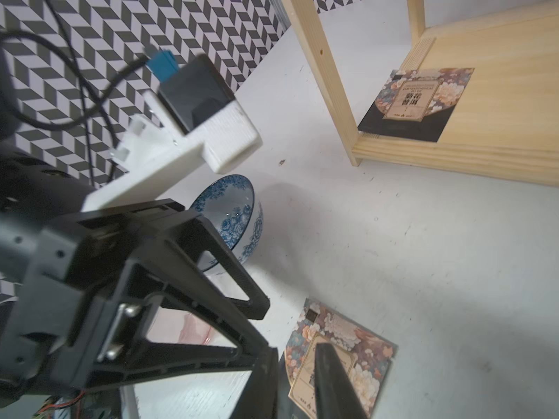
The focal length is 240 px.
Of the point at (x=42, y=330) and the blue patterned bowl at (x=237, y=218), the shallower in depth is the point at (x=42, y=330).
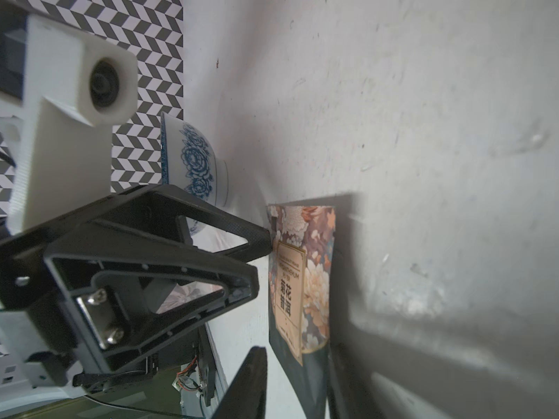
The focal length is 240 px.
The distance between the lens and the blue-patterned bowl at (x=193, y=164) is 7.6 inches.
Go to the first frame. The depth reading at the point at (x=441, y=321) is 6.0 inches.
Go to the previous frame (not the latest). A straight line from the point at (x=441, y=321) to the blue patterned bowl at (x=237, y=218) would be 8.4 inches long.
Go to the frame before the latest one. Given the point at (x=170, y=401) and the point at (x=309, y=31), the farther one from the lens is the point at (x=170, y=401).
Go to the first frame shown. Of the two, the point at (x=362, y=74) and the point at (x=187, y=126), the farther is the point at (x=362, y=74).
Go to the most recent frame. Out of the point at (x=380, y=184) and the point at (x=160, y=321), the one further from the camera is the point at (x=160, y=321).
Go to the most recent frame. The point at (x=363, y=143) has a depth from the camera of 3.1 inches.
